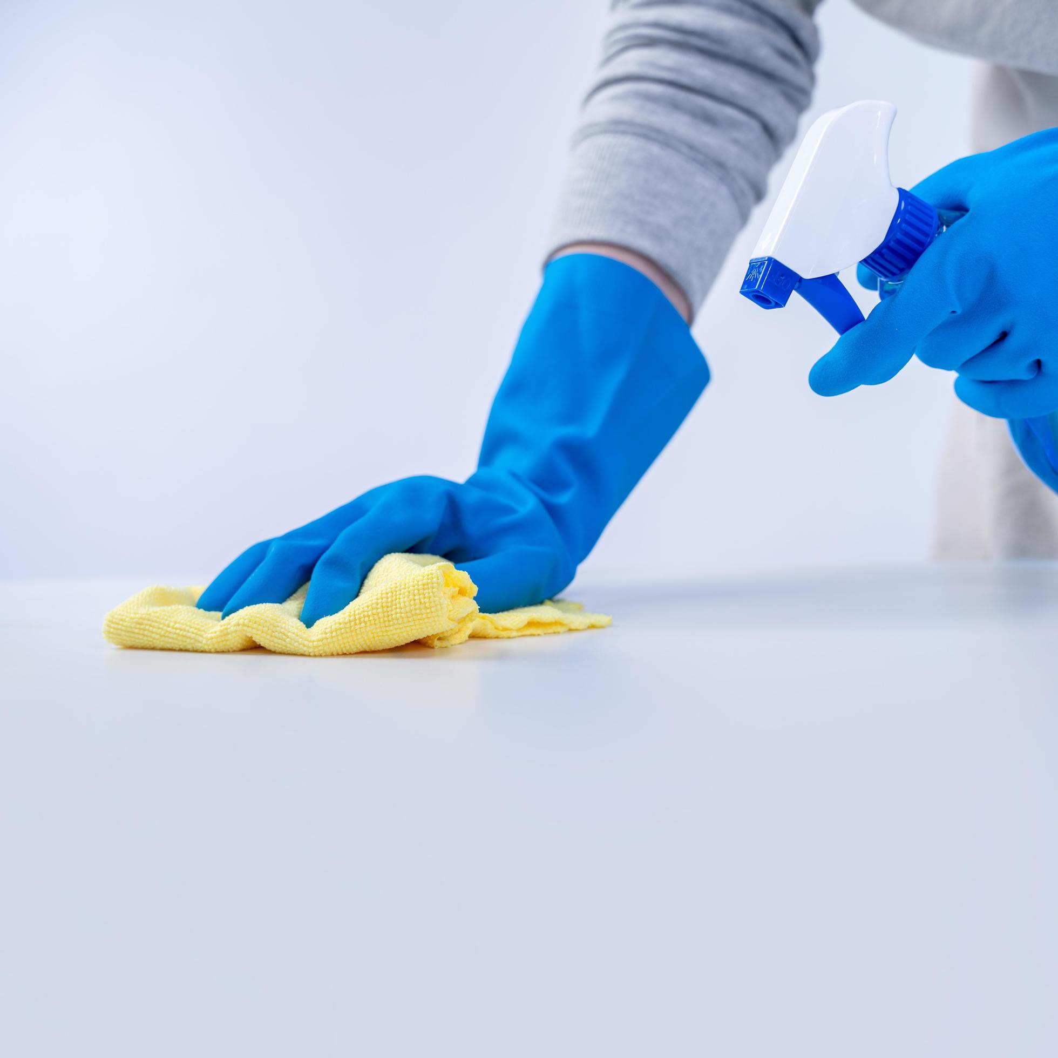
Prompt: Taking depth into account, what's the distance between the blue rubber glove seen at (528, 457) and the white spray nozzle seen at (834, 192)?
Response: 9.4 inches

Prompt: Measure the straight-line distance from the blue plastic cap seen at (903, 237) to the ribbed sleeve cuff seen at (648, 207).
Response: 9.2 inches

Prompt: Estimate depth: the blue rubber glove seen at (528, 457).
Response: 28.0 inches

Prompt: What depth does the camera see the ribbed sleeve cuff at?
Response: 30.2 inches

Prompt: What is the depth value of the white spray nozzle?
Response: 20.2 inches

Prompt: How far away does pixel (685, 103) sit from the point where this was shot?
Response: 31.8 inches

